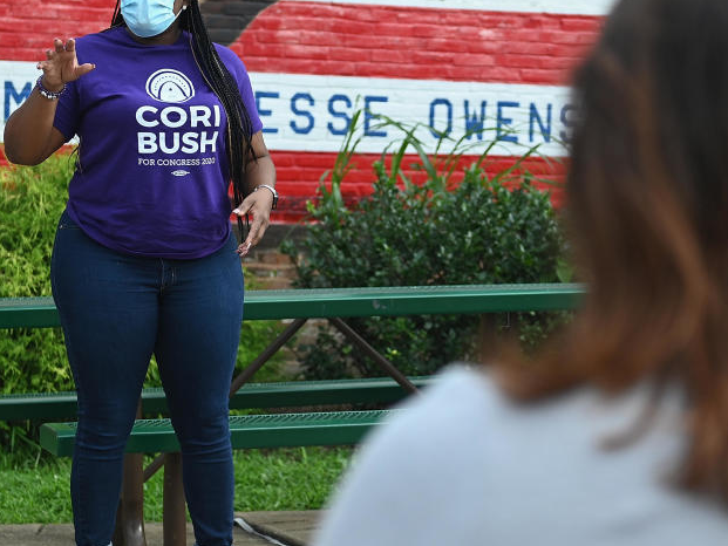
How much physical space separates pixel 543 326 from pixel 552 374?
42.3 feet

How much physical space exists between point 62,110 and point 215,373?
855 mm

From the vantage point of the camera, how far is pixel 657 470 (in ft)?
6.55

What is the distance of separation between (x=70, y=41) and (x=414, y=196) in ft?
27.0

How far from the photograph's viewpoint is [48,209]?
13.8m

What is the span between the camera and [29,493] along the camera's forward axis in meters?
11.9

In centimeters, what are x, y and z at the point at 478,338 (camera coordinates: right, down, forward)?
(57, 32, 1405)

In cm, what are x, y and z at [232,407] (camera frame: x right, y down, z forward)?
(-51, 52, 1111)

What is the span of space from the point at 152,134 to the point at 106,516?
1.09 m

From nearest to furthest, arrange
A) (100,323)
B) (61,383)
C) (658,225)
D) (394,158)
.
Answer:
(658,225) → (100,323) → (61,383) → (394,158)

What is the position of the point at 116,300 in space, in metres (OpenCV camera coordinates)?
(-0.67, 0.07, 7.69)

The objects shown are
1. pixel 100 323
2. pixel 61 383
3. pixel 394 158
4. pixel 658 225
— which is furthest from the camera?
pixel 394 158

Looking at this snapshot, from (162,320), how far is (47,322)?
133 cm

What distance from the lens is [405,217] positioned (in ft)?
48.3

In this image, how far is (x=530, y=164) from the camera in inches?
736

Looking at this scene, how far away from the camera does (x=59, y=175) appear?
46.4ft

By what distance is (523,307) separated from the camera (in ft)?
34.2

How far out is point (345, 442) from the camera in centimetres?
962

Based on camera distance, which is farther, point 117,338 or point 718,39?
point 117,338

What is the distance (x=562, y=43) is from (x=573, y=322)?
54.8 ft

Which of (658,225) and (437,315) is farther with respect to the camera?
(437,315)

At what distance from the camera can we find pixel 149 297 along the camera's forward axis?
7786 mm

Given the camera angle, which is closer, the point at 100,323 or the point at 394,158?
the point at 100,323
